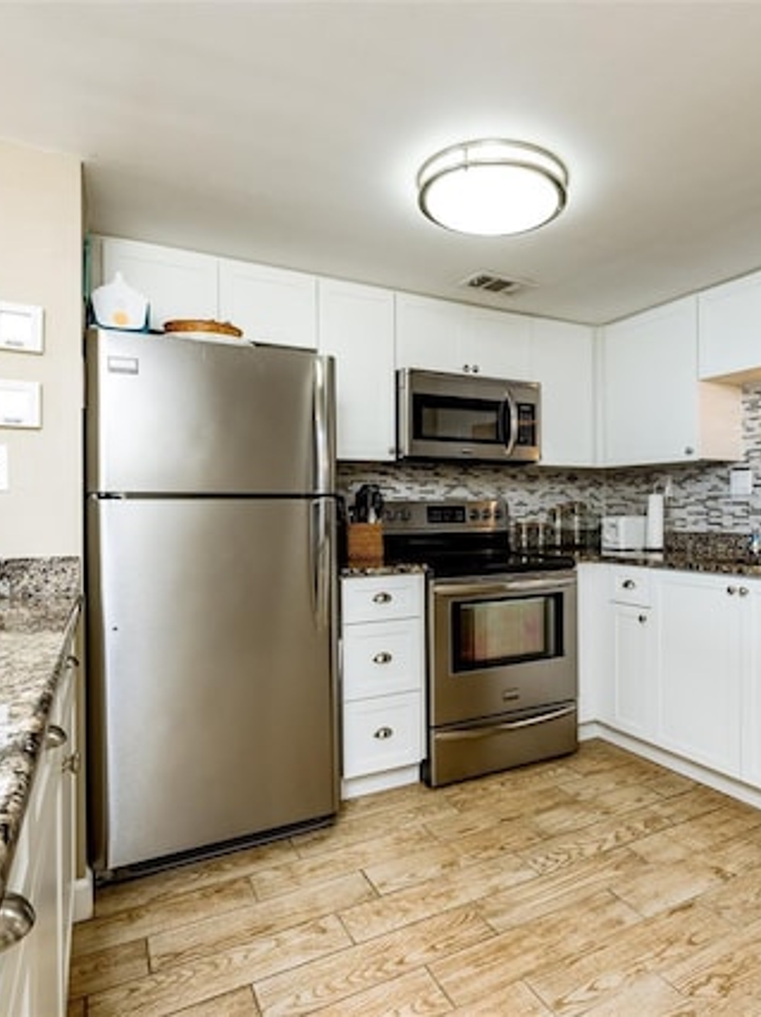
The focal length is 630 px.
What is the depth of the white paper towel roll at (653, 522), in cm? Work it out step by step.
Opposite edges: (655, 492), (654, 551)
True size: about 31.0 cm
Size in the image = sqrt((655 - 654)^2 + (551 - 492)^2) = 59 px
Depth = focal length * true size / size in the image = 630 * 31.0 / 59 = 331.0 cm
